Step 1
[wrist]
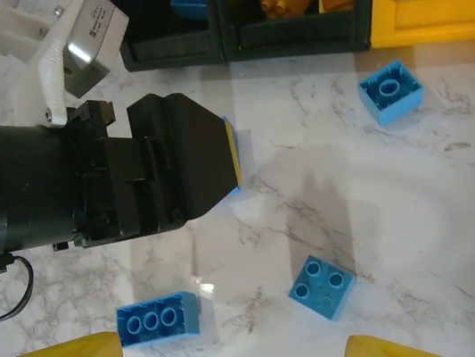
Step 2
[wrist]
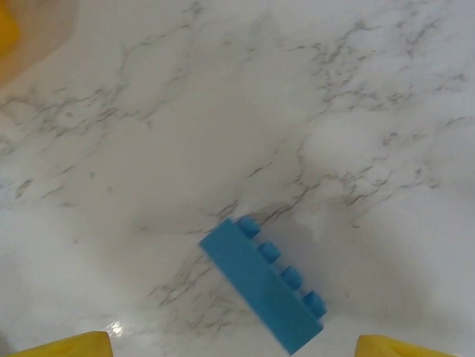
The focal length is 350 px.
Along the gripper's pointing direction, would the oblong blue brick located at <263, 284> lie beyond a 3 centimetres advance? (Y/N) Y
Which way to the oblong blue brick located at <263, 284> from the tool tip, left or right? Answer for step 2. right
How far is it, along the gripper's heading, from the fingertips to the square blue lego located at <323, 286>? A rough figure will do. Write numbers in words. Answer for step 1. eleven centimetres
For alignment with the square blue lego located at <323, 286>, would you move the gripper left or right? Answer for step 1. right
